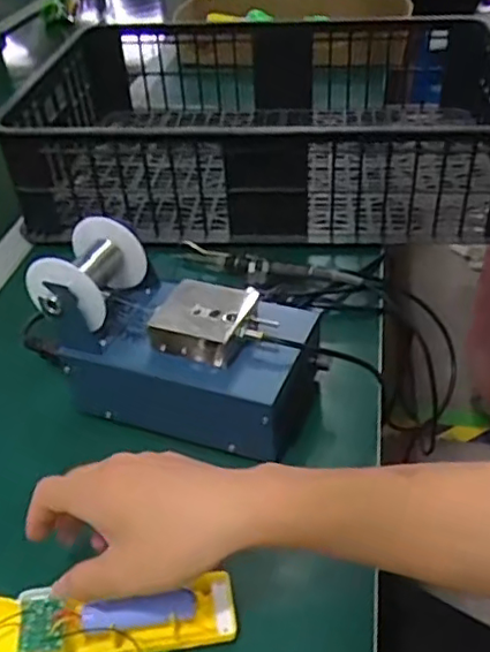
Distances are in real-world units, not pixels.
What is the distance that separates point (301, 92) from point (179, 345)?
0.626 m

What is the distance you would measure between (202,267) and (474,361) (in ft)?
3.219

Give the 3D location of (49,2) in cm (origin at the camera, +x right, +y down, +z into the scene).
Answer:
(-43.1, -71.2, 151.0)

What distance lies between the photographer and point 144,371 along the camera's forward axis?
0.494 meters

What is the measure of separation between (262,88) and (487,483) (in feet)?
2.564

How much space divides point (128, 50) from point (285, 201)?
439 mm

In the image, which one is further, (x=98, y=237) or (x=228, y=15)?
(x=228, y=15)

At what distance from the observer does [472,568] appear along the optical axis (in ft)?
1.137

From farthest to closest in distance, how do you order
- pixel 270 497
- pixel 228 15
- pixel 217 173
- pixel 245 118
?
pixel 228 15 > pixel 245 118 > pixel 217 173 > pixel 270 497

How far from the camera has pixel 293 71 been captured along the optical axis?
3.229ft

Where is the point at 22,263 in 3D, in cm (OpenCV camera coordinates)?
(-25.8, -7.3, 78.9)

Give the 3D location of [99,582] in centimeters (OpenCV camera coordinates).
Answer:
(-7.6, 13.5, 35.0)

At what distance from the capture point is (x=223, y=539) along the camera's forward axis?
13.35 inches

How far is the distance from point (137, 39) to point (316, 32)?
0.841ft

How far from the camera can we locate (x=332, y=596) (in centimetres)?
42.7

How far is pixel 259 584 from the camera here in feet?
1.396

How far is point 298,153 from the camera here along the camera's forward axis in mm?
680

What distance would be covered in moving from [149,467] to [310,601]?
0.492 ft

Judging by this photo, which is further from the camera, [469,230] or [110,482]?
[469,230]

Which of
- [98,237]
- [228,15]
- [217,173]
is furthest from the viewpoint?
[228,15]

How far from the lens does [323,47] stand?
38.57 inches

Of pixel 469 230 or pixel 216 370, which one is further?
pixel 469 230

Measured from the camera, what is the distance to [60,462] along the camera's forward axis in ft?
1.782
